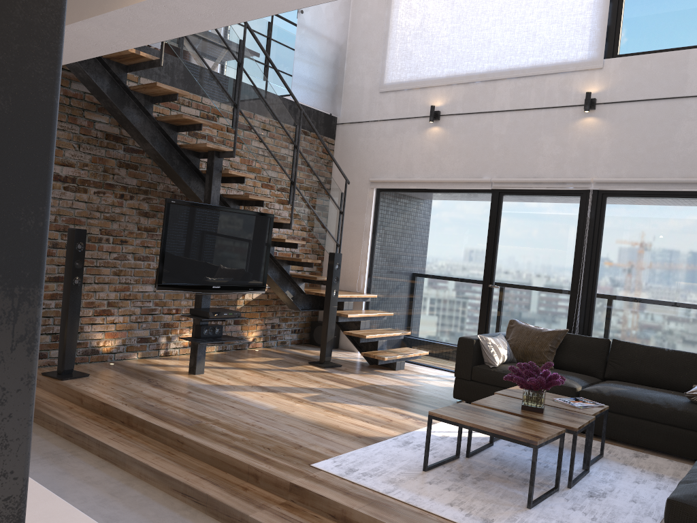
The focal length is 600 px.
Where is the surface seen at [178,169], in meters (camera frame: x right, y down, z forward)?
(-1.54, -0.92, 5.46)

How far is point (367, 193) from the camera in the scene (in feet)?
24.5

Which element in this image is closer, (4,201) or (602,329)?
(4,201)

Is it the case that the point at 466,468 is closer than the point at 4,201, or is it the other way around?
the point at 4,201

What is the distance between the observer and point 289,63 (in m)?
7.20

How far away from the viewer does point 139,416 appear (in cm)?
402

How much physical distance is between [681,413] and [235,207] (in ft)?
13.7

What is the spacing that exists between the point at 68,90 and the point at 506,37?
14.3 feet

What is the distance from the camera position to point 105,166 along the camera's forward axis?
17.7 feet

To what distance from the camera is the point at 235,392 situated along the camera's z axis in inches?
193

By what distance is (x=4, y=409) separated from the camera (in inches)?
17.4

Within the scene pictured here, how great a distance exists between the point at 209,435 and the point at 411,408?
182 cm

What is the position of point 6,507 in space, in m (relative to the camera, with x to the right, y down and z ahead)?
(-0.25, 0.18, 0.45)

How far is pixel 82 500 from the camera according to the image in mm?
3149

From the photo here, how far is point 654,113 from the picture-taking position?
5.50 metres

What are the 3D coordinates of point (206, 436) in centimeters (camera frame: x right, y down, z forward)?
(-88, 103, 375)

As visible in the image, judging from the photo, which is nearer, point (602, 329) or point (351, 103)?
point (602, 329)

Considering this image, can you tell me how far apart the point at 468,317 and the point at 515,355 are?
4.00 ft

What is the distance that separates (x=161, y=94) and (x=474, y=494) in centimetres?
389

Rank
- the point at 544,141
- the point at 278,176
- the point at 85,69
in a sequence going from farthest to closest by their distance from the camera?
the point at 544,141 → the point at 278,176 → the point at 85,69

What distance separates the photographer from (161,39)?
3108 millimetres

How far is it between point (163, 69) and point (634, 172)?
4.53 m

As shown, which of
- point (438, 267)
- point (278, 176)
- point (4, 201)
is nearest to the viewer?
point (4, 201)
